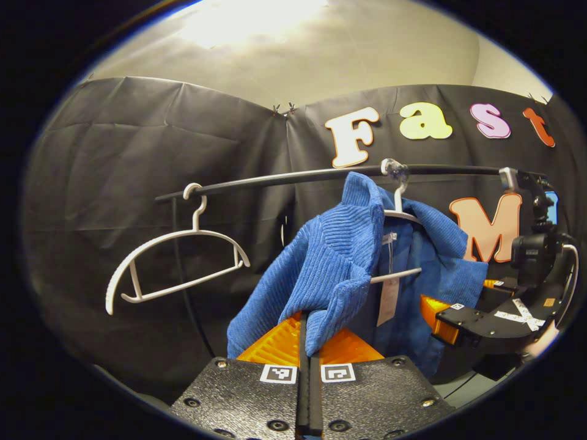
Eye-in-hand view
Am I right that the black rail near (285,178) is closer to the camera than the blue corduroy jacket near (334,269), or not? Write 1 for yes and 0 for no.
0
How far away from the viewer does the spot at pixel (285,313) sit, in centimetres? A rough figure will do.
The distance between the lens and the spot at pixel (285,313) is 13 cm.
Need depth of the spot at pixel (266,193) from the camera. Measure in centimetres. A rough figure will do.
The spot at pixel (266,193) is at a depth of 85 cm.
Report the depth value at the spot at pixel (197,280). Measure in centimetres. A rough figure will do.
Measured from the camera, the spot at pixel (197,280) is 29 cm away.
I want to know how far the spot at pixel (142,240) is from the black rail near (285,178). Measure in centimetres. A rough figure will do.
Between the spot at pixel (142,240) and the black rail near (285,178), the distance is 44 cm.
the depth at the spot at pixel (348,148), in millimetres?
The spot at pixel (348,148) lies at roughly 804 mm from the camera.
